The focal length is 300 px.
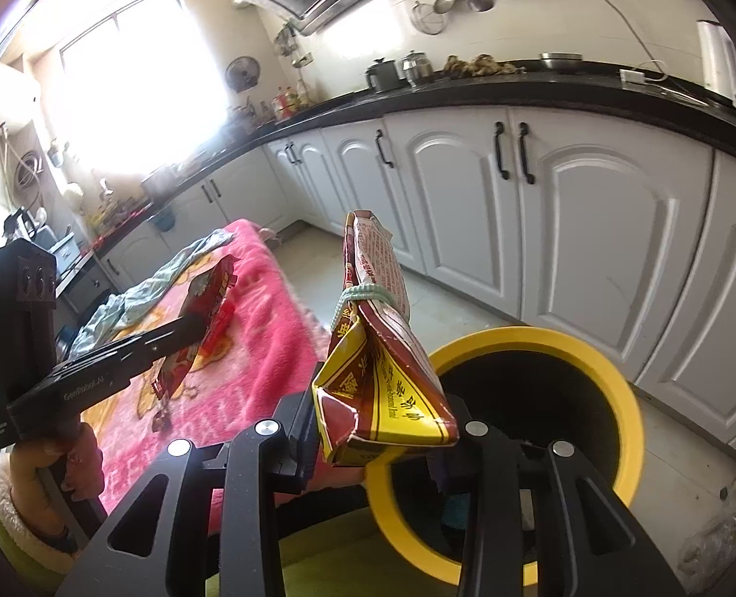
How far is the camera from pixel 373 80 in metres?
1.093

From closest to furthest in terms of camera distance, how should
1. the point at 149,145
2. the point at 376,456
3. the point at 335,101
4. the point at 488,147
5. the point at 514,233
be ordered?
1. the point at 376,456
2. the point at 488,147
3. the point at 514,233
4. the point at 335,101
5. the point at 149,145

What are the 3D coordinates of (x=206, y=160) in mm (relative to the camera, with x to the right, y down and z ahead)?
(-1149, -978, 1726)

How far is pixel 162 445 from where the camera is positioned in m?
0.269

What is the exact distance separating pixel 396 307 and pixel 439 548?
24.9 cm

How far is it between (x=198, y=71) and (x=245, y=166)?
1.061 m

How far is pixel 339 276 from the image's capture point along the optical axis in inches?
56.99

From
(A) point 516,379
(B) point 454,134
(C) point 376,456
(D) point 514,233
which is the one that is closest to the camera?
(C) point 376,456

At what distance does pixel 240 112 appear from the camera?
5.901ft

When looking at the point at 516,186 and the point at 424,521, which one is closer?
the point at 424,521

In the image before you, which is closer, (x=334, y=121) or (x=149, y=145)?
(x=334, y=121)

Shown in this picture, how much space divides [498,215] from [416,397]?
67.2 cm

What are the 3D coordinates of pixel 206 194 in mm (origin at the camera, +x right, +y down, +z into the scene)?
(-982, -633, 1540)

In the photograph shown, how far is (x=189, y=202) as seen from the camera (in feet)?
4.893

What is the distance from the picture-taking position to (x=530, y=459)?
65mm

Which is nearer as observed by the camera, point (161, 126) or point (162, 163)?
point (162, 163)

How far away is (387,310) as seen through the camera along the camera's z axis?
0.317 ft

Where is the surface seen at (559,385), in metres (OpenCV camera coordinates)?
(0.224, 0.102, 0.285)

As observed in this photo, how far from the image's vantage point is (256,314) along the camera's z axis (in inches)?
15.69

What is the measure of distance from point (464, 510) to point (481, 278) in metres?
0.654

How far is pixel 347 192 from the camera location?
1184 millimetres

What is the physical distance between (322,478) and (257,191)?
183.8 centimetres

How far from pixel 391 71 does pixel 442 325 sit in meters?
1.162
